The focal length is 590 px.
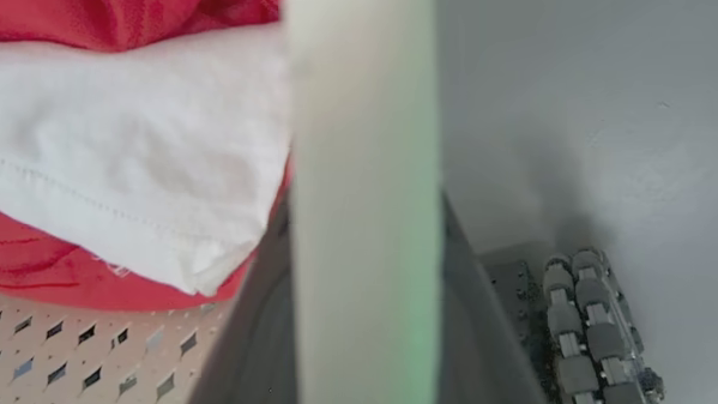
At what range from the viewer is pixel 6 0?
15.0cm

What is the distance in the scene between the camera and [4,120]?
0.161 meters

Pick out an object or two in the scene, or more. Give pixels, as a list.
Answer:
- roller wheel (608, 395)

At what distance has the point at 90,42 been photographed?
158mm

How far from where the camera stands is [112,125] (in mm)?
163

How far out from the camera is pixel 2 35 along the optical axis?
0.162 m

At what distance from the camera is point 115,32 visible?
0.160 metres

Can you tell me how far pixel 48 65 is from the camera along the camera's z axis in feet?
0.524

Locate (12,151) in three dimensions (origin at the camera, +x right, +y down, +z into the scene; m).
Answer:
(-0.098, -0.014, 0.163)

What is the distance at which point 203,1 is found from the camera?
0.572ft
